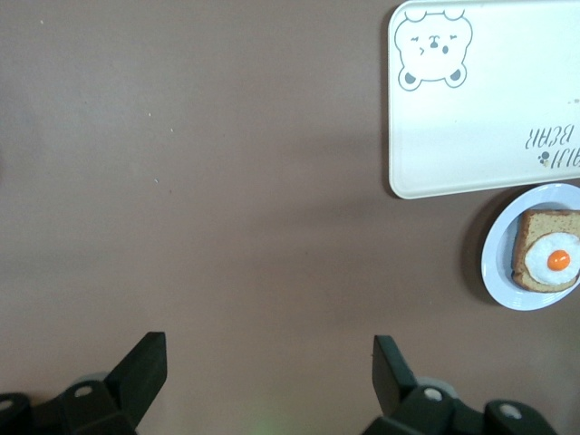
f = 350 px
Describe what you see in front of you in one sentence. A brownish surface holds a white tray with a bear drawing and a round plate with a fried egg on bread, while two dark gripper fingers show at the bottom.
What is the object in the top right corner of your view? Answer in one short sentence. It is a white tray with a cartoon bear drawn on it.
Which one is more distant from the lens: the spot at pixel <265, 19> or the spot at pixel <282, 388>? The spot at pixel <282, 388>
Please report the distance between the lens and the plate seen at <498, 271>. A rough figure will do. 58 centimetres
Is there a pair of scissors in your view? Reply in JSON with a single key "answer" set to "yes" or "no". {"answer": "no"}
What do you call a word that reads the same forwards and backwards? A palindrome
